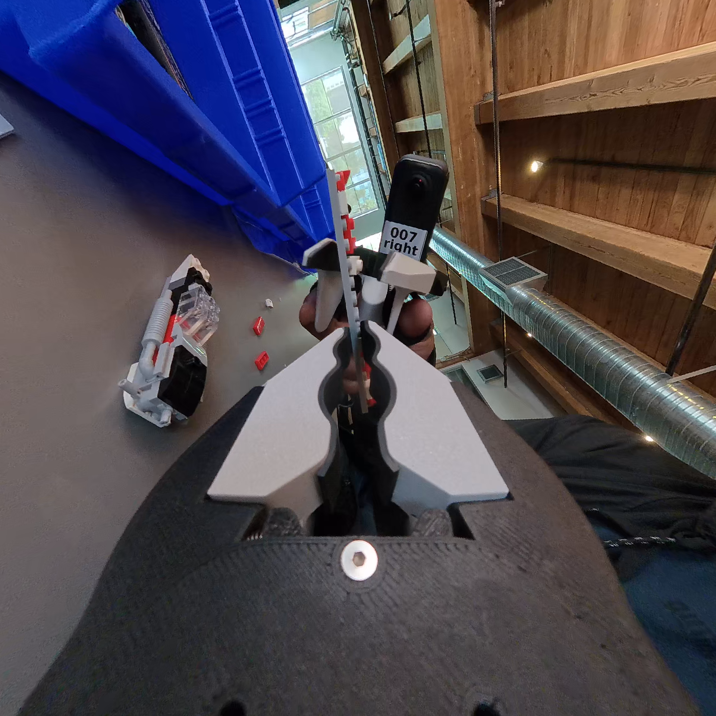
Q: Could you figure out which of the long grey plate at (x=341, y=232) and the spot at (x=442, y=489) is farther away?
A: the long grey plate at (x=341, y=232)
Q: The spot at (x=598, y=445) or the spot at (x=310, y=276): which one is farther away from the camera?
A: the spot at (x=310, y=276)
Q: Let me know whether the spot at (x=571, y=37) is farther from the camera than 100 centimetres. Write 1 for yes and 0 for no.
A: 1
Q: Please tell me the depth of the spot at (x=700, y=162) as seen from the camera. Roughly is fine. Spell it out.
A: two hundred sixteen centimetres
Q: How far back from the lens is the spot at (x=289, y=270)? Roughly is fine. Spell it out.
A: forty-eight centimetres
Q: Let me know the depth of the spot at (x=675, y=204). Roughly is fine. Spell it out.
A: two hundred forty-one centimetres
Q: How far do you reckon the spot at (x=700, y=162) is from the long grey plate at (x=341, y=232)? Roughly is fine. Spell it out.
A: three hundred forty-eight centimetres
